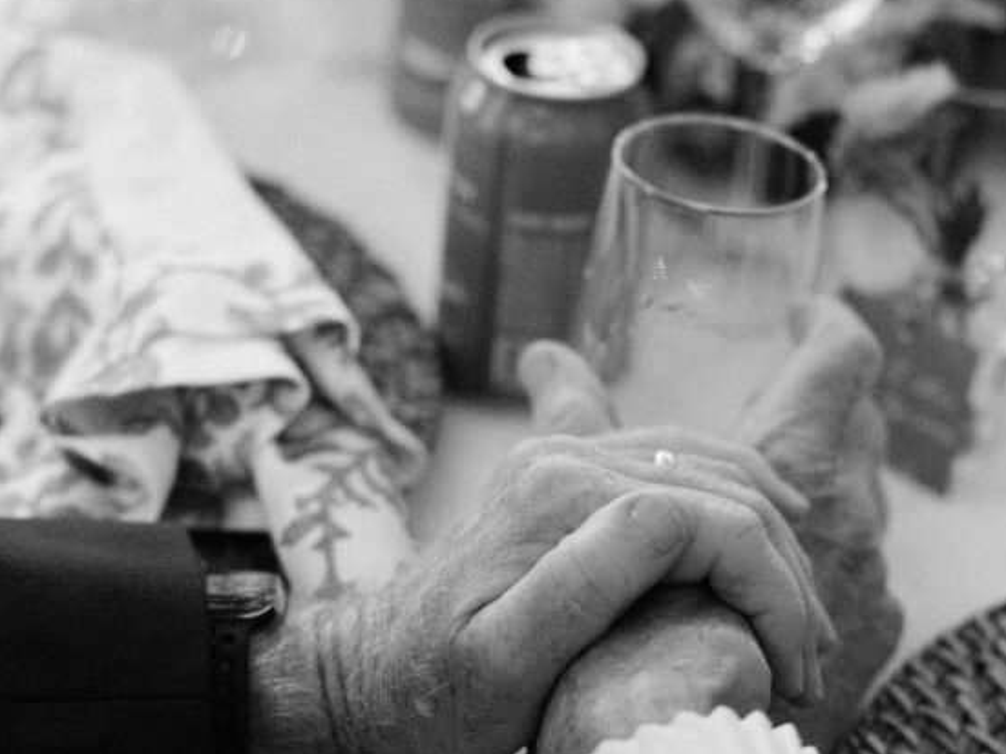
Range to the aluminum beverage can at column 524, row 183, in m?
1.105 metres

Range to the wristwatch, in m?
0.957 metres

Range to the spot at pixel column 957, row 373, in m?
1.139 metres

